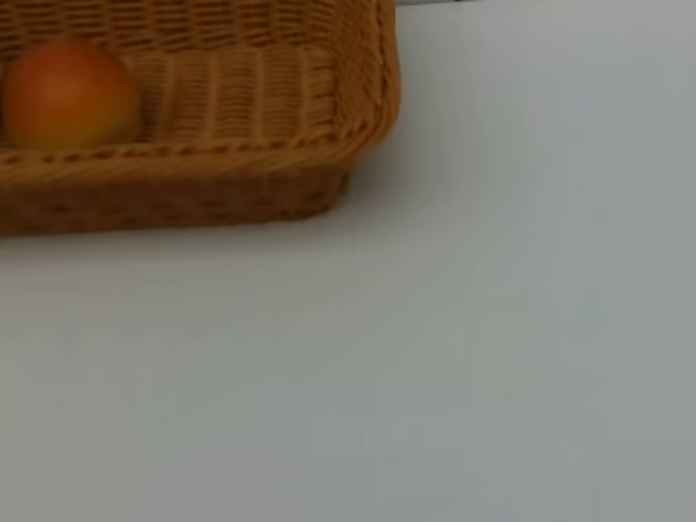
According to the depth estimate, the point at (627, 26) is 64.1 centimetres from the camera.
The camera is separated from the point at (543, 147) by 57.2 centimetres.
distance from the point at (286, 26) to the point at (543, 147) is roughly 16.9 centimetres
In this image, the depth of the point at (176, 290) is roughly 52.1 centimetres.
